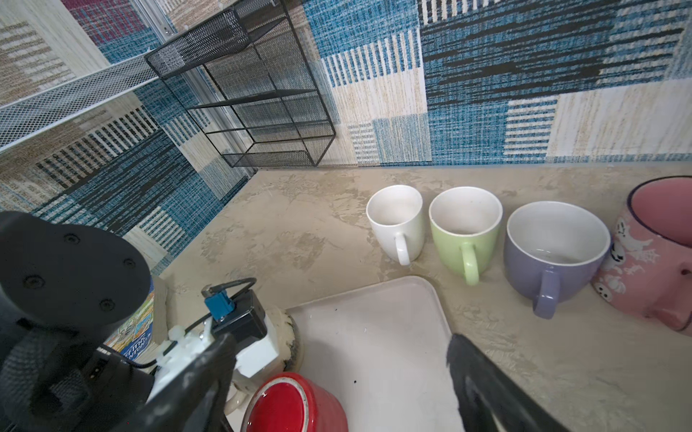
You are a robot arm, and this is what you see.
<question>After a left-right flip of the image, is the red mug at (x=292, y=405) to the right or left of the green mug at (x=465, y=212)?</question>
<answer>Right.</answer>
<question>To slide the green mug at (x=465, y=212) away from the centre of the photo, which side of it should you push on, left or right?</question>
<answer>Left.</answer>
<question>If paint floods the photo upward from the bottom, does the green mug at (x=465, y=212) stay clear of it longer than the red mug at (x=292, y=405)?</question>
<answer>Yes.</answer>
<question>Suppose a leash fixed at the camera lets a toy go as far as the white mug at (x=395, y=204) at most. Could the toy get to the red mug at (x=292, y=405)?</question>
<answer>Yes.</answer>
